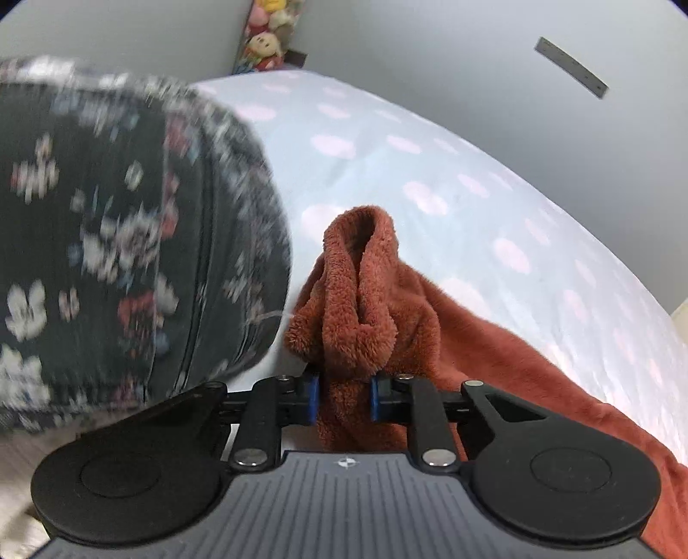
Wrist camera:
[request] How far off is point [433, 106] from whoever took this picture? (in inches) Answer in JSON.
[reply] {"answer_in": 54.2}
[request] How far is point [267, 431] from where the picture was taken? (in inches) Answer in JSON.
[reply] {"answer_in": 2.7}
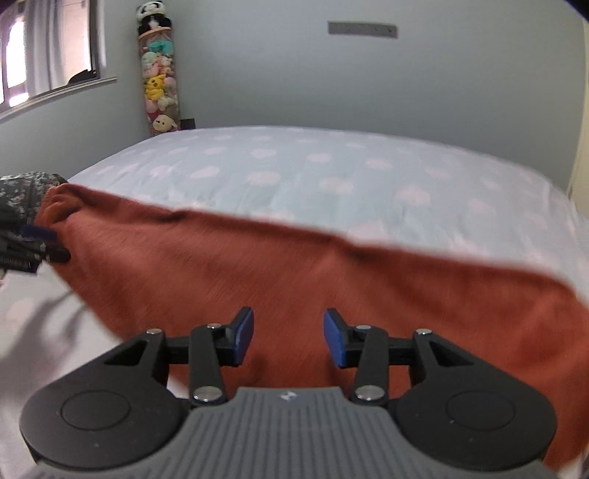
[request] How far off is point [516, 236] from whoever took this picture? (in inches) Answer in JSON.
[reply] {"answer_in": 15.5}
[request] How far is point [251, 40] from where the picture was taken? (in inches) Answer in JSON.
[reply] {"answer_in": 57.3}
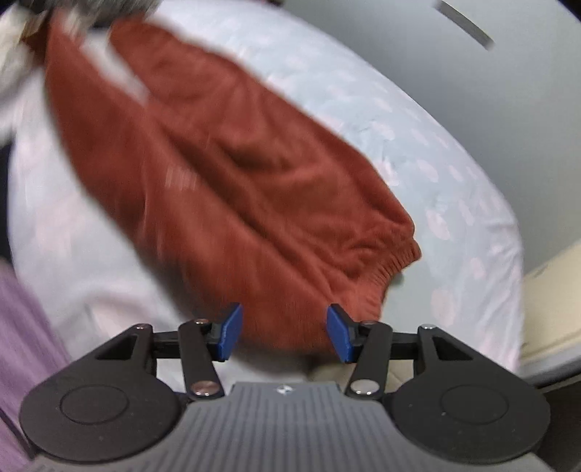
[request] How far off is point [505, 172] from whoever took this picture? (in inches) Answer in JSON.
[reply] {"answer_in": 50.4}
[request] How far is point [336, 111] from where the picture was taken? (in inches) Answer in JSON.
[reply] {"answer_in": 21.3}
